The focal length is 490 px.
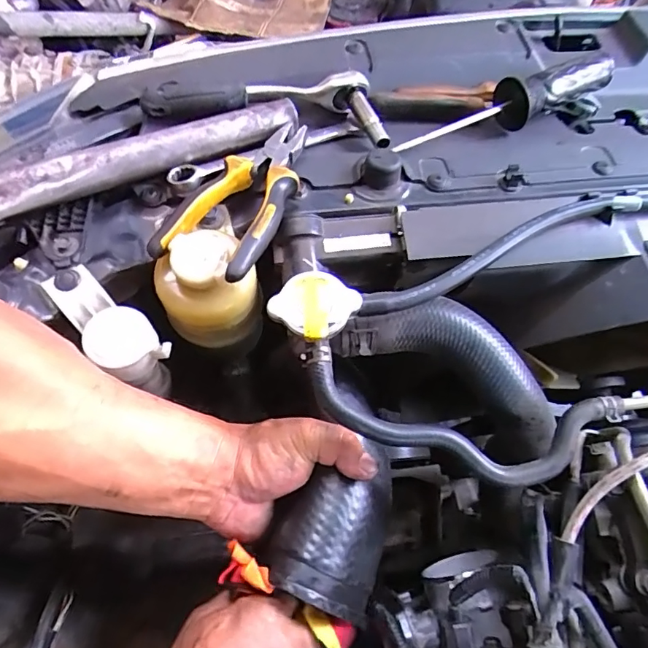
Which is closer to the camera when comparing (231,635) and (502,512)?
(231,635)

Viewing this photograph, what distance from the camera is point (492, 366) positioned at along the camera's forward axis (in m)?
0.35

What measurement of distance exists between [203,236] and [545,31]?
0.45 m

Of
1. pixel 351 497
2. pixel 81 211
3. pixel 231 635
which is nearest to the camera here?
pixel 231 635

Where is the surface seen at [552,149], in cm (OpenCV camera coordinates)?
(20.0, -15.3, 42.9)

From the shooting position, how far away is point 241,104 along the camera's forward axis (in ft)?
1.37

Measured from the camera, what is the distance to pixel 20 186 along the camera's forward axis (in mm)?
352

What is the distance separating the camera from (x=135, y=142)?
1.240 feet

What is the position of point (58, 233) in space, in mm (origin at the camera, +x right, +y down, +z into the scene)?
(-199, -68, 367)

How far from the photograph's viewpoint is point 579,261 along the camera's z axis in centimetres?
36.0

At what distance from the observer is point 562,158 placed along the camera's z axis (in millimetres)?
427

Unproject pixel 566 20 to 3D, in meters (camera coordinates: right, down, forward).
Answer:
(0.256, -0.320, 0.516)

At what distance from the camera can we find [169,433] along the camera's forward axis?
31.2cm

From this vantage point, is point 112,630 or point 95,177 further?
point 112,630

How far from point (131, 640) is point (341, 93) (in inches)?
20.11

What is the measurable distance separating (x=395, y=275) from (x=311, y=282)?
9.4 centimetres

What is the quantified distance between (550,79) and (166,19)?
1.58 m

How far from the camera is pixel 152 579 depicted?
0.45m

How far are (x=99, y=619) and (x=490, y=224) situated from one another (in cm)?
46.3

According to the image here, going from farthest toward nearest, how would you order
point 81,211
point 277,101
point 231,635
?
point 277,101
point 81,211
point 231,635

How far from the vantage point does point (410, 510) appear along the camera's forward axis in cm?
50.0

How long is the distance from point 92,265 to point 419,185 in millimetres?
264

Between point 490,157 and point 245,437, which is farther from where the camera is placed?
point 490,157
